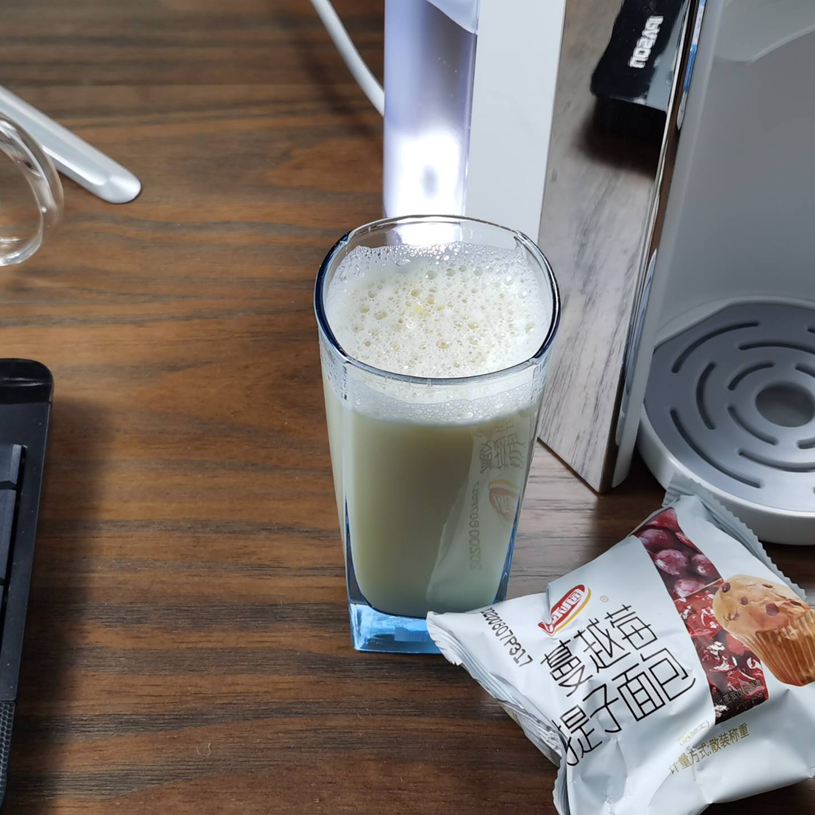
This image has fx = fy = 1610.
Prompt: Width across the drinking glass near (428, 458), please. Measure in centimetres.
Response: 6.3 centimetres

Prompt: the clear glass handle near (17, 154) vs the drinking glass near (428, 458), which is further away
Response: The clear glass handle

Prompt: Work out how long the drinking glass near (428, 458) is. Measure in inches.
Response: 5.5 inches

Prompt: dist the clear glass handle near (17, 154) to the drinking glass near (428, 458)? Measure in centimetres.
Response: 24.5 centimetres

